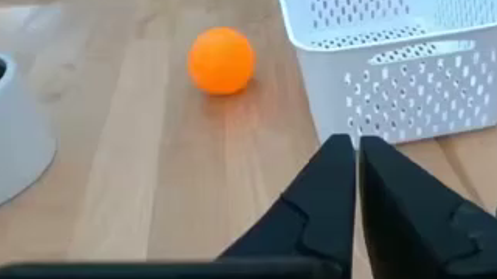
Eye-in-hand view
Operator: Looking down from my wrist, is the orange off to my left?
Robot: Yes
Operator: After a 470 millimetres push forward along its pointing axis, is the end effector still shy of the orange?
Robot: No
